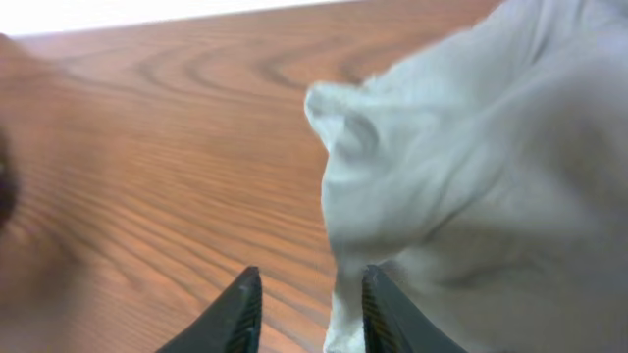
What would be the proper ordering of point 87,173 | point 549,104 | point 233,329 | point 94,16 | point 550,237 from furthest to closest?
point 94,16, point 87,173, point 549,104, point 550,237, point 233,329

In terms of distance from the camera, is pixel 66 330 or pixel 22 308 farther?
pixel 22 308

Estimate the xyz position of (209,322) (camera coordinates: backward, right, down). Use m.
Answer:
(-0.066, -0.021, 0.030)

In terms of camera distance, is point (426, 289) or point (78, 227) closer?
point (426, 289)

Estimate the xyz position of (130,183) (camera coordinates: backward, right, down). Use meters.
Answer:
(-0.331, -0.189, 0.009)

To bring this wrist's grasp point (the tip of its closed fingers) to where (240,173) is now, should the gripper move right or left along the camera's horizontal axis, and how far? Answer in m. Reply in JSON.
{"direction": "left", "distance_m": 0.063}

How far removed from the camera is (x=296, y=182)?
0.860ft

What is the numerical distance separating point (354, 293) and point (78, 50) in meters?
0.59

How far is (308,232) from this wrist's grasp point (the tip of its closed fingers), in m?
0.14

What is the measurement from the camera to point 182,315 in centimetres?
24.5

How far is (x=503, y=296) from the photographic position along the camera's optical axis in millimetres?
179

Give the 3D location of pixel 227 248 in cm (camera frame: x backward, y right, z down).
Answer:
(-25.7, -6.8, 5.9)

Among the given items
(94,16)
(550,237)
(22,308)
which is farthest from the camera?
(94,16)

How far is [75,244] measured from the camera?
1.049 feet

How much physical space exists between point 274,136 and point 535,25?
0.23 m

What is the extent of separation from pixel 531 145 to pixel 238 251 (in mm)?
223

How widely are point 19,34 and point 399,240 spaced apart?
0.86m

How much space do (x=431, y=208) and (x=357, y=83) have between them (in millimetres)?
132

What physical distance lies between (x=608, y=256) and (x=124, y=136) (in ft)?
1.44

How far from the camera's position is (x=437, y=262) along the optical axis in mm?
198

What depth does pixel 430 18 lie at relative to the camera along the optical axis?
0.29 m

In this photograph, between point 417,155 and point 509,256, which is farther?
point 417,155

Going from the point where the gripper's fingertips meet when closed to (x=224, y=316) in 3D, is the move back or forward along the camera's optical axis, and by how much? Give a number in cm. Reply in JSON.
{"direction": "back", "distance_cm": 2.7}

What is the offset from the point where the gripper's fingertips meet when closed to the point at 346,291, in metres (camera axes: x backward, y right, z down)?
(-0.116, 0.024, 0.043)

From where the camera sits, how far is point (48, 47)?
22.34 inches

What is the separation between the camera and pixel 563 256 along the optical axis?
0.18 metres

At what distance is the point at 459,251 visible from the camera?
196 mm
